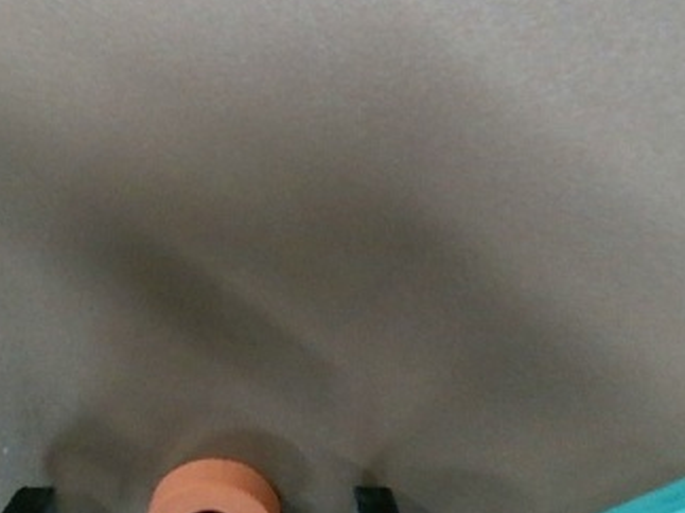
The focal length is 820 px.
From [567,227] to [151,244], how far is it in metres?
0.07

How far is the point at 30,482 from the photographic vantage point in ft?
0.50

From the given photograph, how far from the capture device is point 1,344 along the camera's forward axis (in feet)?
0.47

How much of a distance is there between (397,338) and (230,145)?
4.5 centimetres

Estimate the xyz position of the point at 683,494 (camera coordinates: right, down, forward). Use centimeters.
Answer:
(6.1, 4.2, 15.6)

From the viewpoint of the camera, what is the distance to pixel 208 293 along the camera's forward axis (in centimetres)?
14.1

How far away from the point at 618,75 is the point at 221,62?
62mm

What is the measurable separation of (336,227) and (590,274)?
44mm

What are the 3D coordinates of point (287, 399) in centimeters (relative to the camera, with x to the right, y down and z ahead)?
(-1.0, 2.6, 14.9)

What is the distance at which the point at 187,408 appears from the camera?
148 mm

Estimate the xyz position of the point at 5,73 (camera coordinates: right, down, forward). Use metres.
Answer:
(-0.054, -0.029, 0.126)

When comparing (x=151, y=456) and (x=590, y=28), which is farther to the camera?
(x=151, y=456)

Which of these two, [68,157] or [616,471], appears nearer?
[68,157]

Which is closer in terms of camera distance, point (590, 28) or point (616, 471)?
point (590, 28)

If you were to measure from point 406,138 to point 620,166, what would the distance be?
0.04m

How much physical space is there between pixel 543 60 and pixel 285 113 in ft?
0.14

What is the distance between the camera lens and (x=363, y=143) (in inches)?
5.27

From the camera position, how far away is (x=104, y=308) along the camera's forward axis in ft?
0.46

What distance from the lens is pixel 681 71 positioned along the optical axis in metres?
0.13

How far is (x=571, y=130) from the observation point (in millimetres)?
135

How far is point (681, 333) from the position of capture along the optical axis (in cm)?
14.9
